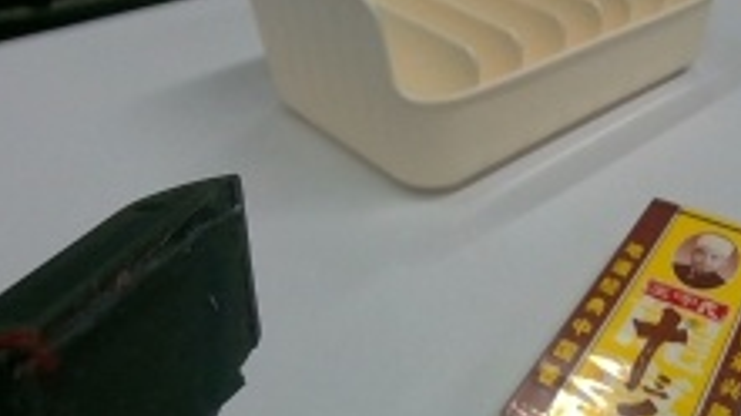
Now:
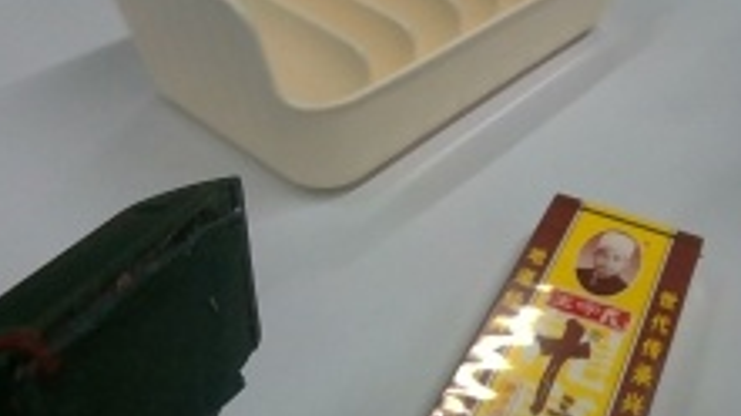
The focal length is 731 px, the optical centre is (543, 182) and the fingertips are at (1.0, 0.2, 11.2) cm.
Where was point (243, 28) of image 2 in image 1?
[369, 19]
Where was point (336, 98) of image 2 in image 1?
[448, 94]
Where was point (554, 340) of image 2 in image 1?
[651, 325]
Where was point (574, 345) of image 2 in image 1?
[670, 330]
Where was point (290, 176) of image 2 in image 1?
[396, 175]
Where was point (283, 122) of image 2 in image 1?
[395, 118]
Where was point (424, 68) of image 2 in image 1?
[530, 77]
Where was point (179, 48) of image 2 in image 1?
[307, 51]
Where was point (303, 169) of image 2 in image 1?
[409, 168]
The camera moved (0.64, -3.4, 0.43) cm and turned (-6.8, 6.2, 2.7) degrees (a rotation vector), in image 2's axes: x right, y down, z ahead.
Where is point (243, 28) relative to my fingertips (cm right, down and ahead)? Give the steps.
Same point in image 1: (369, 19)
Lens distortion: small
Without the rotation = (369, 19) rotated by (6.8, -6.2, -2.7) degrees = (265, -71)
Parallax in y = -71 - 28 = -99 px
Pixels from centre = -71 - 182 = -253 px
Depth = (focal length * move down - pixels from centre * move ahead) / parallax = (731 * (-3.4) - (-253) * 0.43) / (-99) = (-2485.4 - (-108.79)) / (-99) = -2376.61 / (-99) = 24.0 cm
Right of the camera = (x - centre x) * depth / focal length = (243 - 543) * 24.0 / 731 = -9.8 cm
Down from the camera = (y - centre y) * depth / focal length = (28 - 182) * 24.0 / 731 = -5.1 cm
From the fingertips = (right, down, depth) - fingertips = (-9.8, -5.1, 24.0) - (1.0, 0.2, 11.2) = (-10.8, -5.3, 12.8) cm
Between the fingers? no
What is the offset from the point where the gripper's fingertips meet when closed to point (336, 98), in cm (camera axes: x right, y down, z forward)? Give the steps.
Same point in image 1: (448, 94)
Lens distortion: small
Without the rotation = (448, 94) rotated by (6.8, -6.2, -2.7) degrees = (357, 8)
Parallax in y = 8 - 98 = -90 px
Pixels from centre = 8 - 182 = -174 px
Depth = (focal length * move down - pixels from centre * move ahead) / parallax = (731 * (-3.4) - (-174) * 0.43) / (-90) = (-2485.4 - (-74.82)) / (-90) = -2410.58 / (-90) = 26.8 cm
Right of the camera = (x - centre x) * depth / focal length = (336 - 543) * 26.8 / 731 = -7.6 cm
Down from the camera = (y - centre y) * depth / focal length = (98 - 182) * 26.8 / 731 = -3.1 cm
From the fingertips = (right, down, depth) - fingertips = (-7.6, -3.1, 26.8) - (1.0, 0.2, 11.2) = (-8.6, -3.3, 15.6) cm
Between the fingers? no
